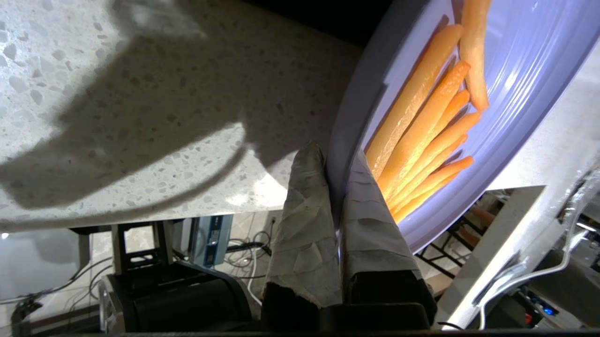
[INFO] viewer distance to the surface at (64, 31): 3.5in.
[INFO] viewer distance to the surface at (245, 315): 16.6in.
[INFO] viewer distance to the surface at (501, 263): 25.2in.
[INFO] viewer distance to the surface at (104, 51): 3.8in.
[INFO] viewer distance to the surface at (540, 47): 7.4in.
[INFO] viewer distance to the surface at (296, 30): 5.1in.
